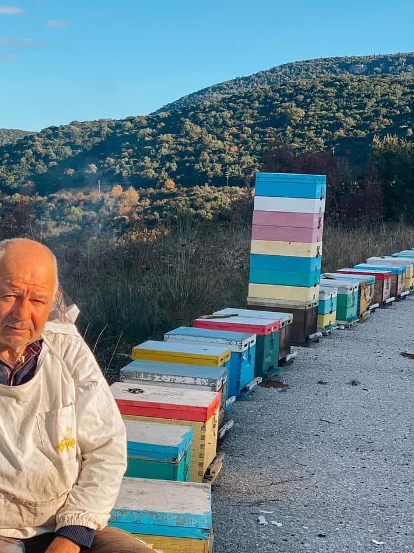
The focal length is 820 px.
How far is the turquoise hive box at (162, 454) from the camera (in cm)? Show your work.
Opposite edges: (126, 449), (191, 449)
True span ≈ 29.0 cm
Apparent span = 191 - 126 = 65 px
Depth = focal length * true span / apparent span = 820 * 29.0 / 65 = 365.8 cm
